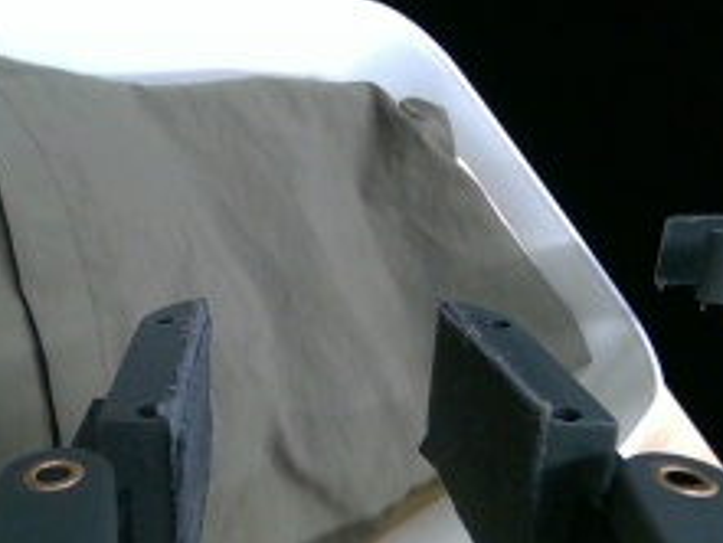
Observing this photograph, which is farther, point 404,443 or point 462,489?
point 404,443

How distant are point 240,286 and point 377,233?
0.079 metres

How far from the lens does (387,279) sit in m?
0.275

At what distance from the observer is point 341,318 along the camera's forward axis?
24.3 centimetres

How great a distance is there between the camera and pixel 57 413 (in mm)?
140

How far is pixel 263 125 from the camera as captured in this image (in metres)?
0.255

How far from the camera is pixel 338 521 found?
0.225m

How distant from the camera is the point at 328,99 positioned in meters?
0.287

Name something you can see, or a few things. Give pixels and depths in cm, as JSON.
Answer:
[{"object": "folded olive garment", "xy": [224, 263], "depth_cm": 21.8}]

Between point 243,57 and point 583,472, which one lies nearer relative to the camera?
point 583,472

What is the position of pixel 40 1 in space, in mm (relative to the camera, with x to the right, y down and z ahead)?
(-98, -83, 210)

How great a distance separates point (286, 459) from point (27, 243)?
99mm

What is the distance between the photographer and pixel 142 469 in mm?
69

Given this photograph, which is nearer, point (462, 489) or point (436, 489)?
point (462, 489)

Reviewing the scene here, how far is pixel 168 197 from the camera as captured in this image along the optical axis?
205 mm

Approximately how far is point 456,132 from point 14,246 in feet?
0.722

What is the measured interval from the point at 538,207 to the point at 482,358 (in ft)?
0.770

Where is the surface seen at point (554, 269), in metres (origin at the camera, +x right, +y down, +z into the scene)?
(0.079, 0.000, 0.311)
